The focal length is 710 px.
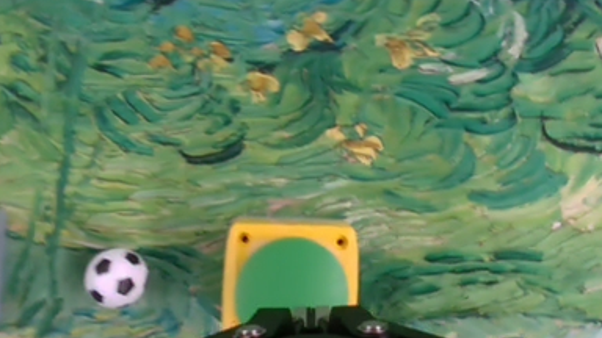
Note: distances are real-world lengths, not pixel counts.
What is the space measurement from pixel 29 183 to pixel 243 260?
0.16 metres

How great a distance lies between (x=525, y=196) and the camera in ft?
1.51

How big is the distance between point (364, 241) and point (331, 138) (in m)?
0.07

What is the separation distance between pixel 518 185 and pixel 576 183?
3.9 cm

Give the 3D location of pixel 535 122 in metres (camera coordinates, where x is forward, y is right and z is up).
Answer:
(0.462, 0.154, 0.030)

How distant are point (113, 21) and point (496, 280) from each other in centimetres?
29.8

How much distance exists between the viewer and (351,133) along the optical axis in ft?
1.50

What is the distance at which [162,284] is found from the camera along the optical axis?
1.489 feet

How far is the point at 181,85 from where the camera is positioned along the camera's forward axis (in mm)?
454

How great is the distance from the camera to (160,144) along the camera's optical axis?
0.45 metres

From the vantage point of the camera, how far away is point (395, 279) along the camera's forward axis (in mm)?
459

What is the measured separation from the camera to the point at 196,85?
454 millimetres

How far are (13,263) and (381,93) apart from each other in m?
0.26

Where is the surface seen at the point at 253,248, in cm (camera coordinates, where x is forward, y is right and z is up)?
(39.0, -2.6, -4.3)

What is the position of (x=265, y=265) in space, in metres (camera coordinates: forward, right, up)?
(0.374, -0.018, -0.050)

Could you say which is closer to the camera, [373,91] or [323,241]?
[323,241]

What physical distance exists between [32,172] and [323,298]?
0.21 m

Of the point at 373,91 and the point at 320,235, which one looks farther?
the point at 373,91

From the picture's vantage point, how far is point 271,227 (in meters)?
0.39

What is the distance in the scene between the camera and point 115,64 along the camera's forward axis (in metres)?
0.45

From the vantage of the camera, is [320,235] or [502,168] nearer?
[320,235]
